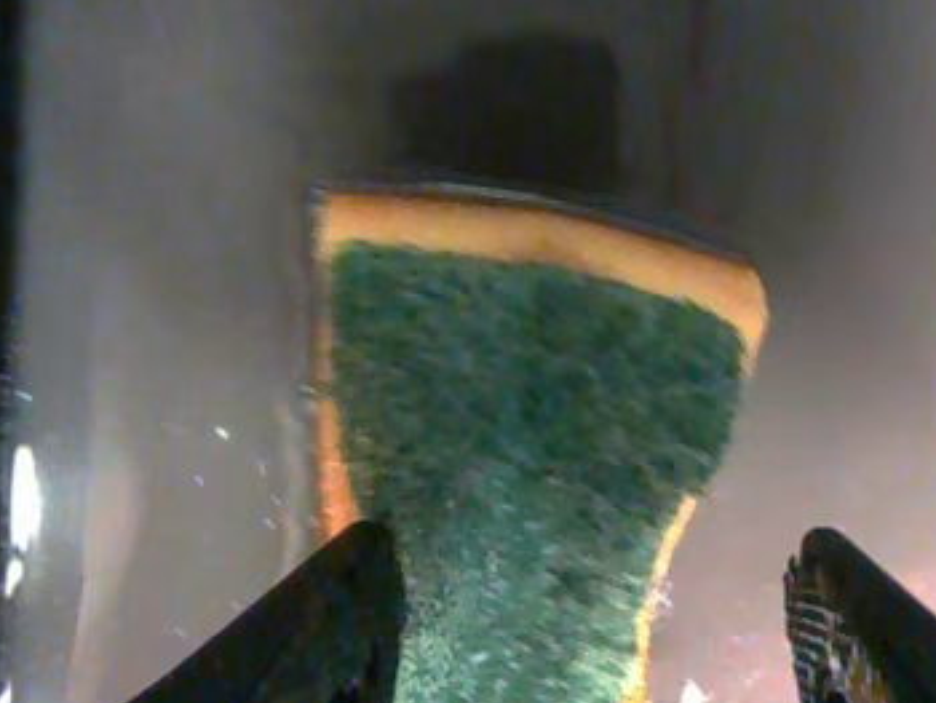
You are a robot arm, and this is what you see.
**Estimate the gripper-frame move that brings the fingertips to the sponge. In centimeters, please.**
left: 0.5, up: 2.6, forward: 0.8

